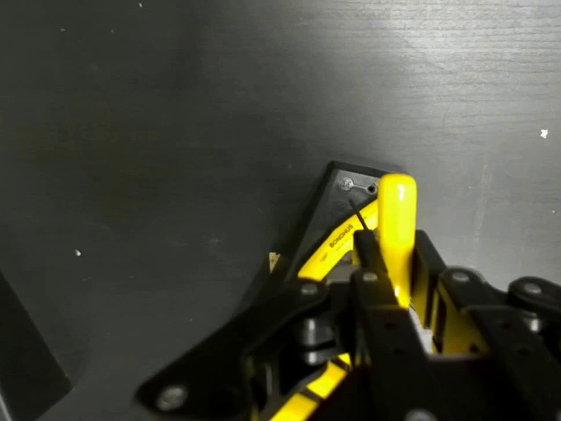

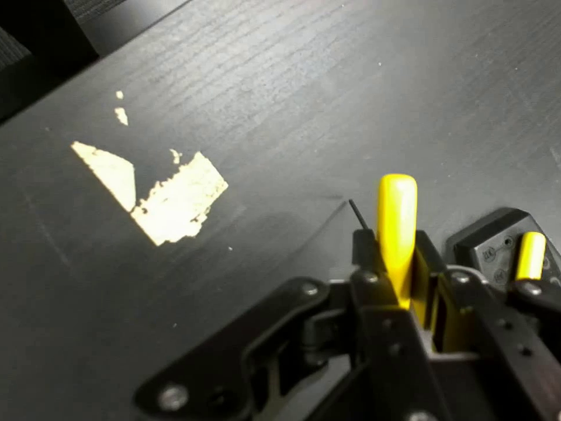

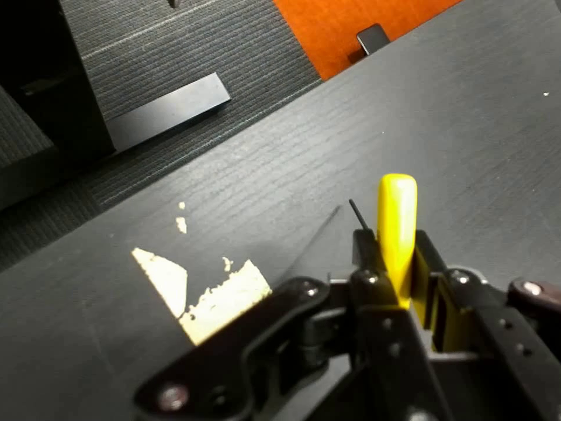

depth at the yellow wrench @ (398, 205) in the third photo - 0.148 m
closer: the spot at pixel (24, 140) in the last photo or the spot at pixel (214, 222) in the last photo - the spot at pixel (214, 222) in the last photo
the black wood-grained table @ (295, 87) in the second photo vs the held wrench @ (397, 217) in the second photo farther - the black wood-grained table
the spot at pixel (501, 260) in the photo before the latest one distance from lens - 0.274 m
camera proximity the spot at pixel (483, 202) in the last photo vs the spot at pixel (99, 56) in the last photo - the spot at pixel (483, 202) in the last photo
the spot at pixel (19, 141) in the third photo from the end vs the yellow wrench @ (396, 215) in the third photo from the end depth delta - 0.142 m
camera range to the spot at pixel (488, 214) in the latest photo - 0.294 m
